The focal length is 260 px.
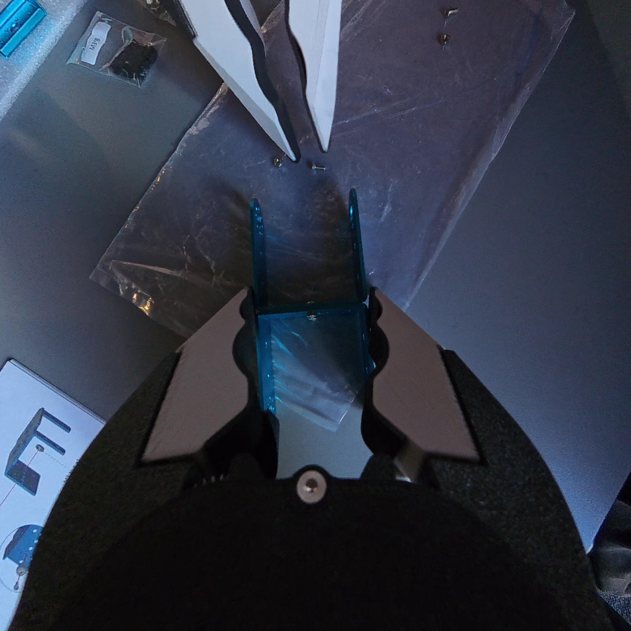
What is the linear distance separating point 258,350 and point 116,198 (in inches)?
5.49

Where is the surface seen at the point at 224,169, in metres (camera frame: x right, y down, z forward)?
(-0.058, -0.093, 0.168)

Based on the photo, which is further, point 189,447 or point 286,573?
point 189,447

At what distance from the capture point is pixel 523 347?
14.8cm

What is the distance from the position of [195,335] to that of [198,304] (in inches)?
2.67

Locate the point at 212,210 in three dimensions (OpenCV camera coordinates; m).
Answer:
(-0.064, -0.065, 0.165)

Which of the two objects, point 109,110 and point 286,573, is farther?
point 109,110

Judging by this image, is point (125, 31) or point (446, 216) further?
point (125, 31)

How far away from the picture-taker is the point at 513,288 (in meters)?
0.152

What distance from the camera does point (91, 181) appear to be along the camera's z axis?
17.1cm

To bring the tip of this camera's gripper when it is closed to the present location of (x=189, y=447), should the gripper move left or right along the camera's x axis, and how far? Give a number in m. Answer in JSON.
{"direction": "left", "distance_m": 0.030}

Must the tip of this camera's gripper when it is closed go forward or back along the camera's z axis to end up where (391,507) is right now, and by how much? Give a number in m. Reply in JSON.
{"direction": "back", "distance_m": 0.104}

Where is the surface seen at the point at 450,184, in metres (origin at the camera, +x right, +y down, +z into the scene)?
(0.081, -0.079, 0.160)

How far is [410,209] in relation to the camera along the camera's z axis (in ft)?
0.522

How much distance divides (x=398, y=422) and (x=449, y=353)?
0.118ft

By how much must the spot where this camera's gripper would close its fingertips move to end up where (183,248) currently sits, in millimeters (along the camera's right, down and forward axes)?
(-81, -27, 11)

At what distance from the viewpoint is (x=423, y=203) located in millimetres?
159

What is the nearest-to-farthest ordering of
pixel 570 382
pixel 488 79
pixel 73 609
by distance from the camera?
1. pixel 73 609
2. pixel 570 382
3. pixel 488 79

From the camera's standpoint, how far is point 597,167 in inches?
6.18

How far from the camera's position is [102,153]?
17.3cm

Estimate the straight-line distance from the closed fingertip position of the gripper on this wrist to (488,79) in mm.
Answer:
173

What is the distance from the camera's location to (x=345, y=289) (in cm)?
15.5

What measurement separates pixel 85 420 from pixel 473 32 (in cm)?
33.8

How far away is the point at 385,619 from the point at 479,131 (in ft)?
0.722

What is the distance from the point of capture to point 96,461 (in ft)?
0.194

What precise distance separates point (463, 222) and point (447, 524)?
158mm

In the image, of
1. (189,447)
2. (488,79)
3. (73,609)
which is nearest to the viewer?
(73,609)
